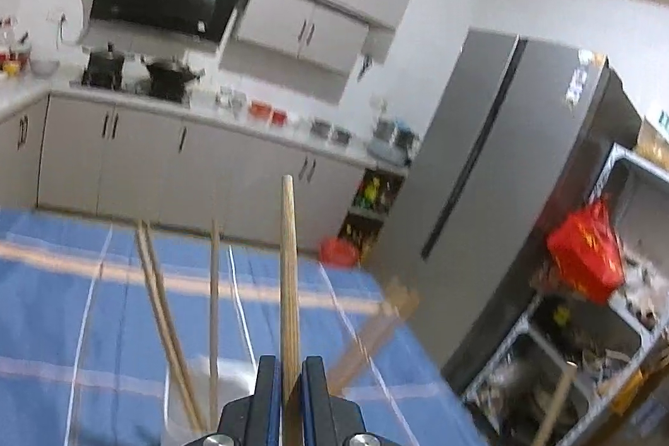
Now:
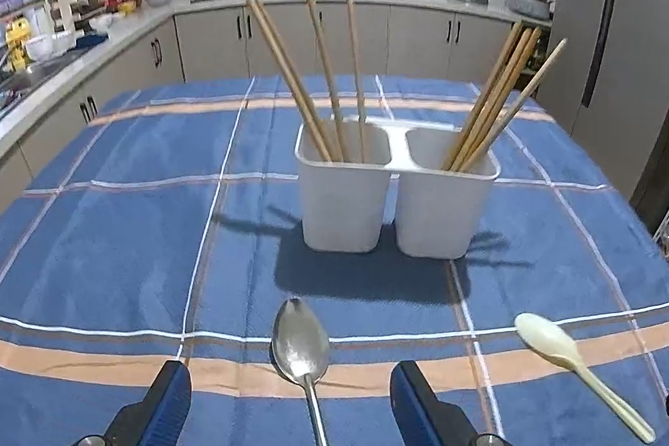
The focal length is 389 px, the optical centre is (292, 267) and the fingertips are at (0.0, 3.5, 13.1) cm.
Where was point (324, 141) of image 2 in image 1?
[193, 406]
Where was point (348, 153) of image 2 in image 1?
[214, 424]
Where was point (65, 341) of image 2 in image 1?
out of view
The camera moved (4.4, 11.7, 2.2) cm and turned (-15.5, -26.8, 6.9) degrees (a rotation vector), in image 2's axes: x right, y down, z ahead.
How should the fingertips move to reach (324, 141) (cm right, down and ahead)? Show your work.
Match in image 1: (193, 406)
Lens distortion: too large to triangulate
Depth by eye: about 30.3 cm
Right of the camera: about 2.6 cm
Down from the camera: about -10.1 cm
From the fingertips = (right, down, depth) - fingertips = (2.6, -10.1, 30.3) - (0.0, 3.5, 13.1) = (2.6, -13.6, 17.2) cm
Would closing now pinch that exact spot? no
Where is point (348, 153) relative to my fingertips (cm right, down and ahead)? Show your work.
Match in image 1: (214, 424)
Lens distortion: too large to triangulate
Depth by eye: about 30.7 cm
Right of the camera: about 4.6 cm
Down from the camera: about -9.3 cm
From the fingertips = (right, down, depth) - fingertips = (4.6, -9.3, 30.7) - (0.0, 3.5, 13.1) = (4.6, -12.8, 17.6) cm
Would closing now pinch that exact spot? no
